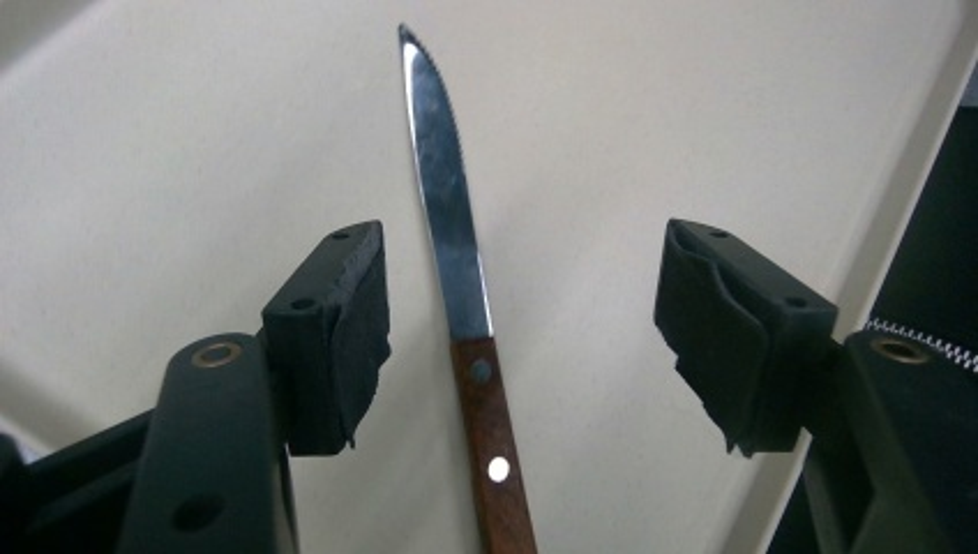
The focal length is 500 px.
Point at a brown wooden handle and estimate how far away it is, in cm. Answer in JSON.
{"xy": [494, 460], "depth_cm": 14.7}
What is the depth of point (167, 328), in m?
0.14
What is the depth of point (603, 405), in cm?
15.9
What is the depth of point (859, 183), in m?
0.21
